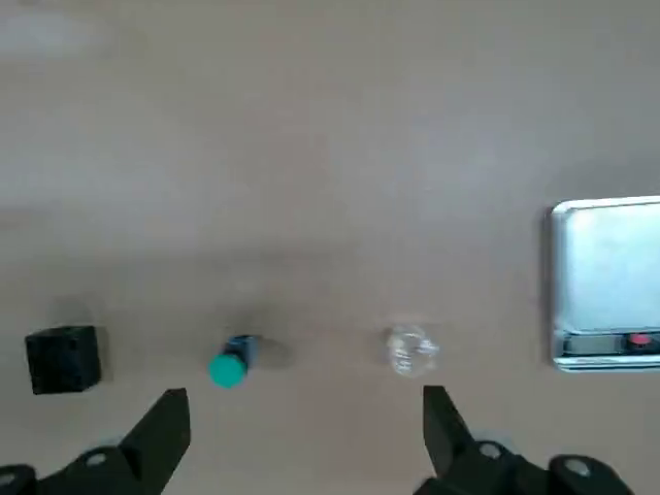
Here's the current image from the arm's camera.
Q1. If a card slides sideways across the lens and the measuring cup at <410, 349> is still visible after the green button at <229, 365> is hidden, which side did the card come from, left or right?
A1. Left

Q2. Where would you grab the green button at <229, 365>, its right or left side, to pull it in toward the middle of the image?
A2. Right

Q3. From the camera's view, does the measuring cup at <410, 349> add to the count of things on the gripper's right side?
A3. Yes

